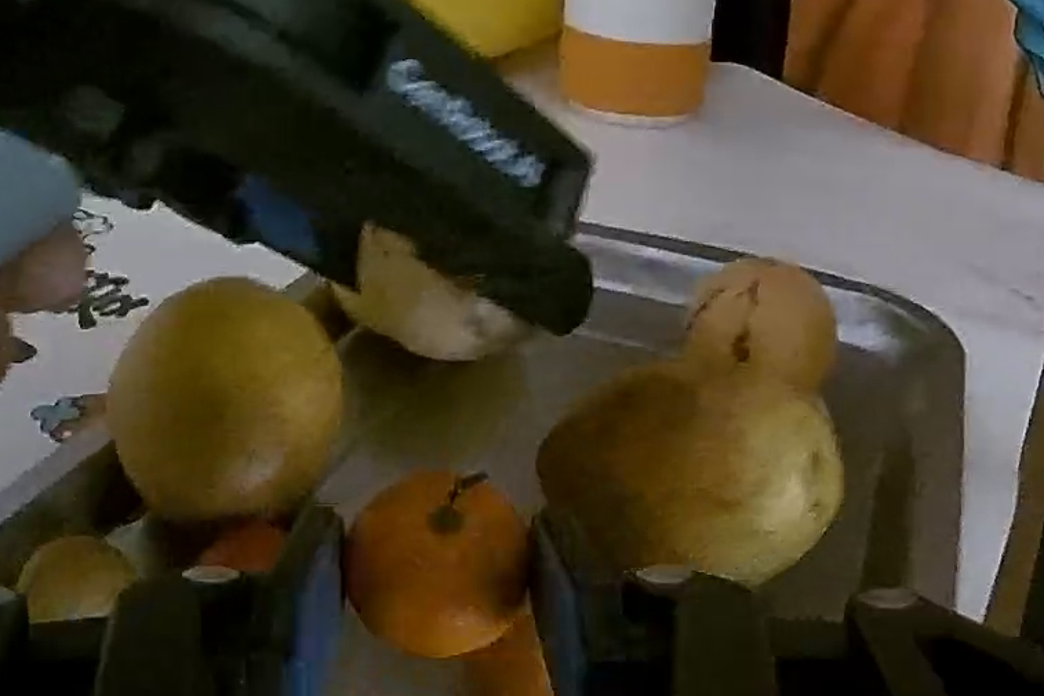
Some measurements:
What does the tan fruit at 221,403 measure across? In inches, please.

2 in.

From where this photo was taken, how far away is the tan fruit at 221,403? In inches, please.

8 in.

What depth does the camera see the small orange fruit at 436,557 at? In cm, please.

13 cm.

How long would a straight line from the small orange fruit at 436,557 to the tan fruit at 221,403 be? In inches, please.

4 in.

